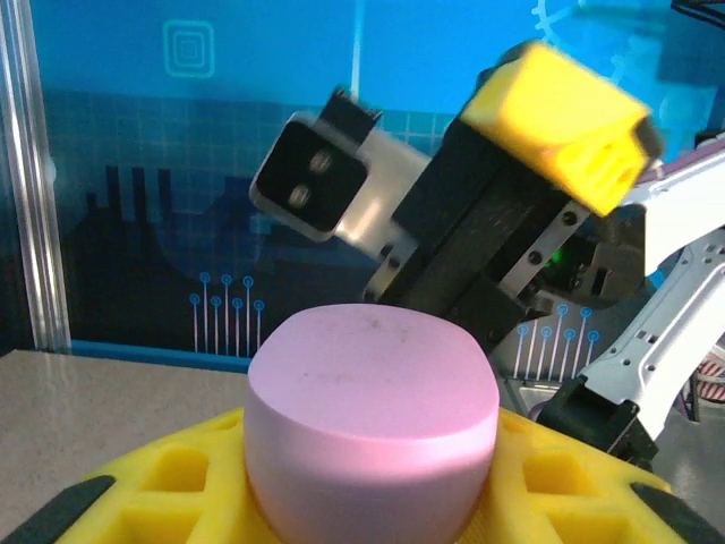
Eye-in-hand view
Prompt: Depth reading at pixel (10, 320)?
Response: 69.8 cm.

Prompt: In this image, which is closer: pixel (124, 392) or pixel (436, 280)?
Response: Pixel (436, 280).

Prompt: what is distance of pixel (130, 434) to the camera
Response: 52.4 cm.

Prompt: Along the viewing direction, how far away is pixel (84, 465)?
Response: 47.0 cm.

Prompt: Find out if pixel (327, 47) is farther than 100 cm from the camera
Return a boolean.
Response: False

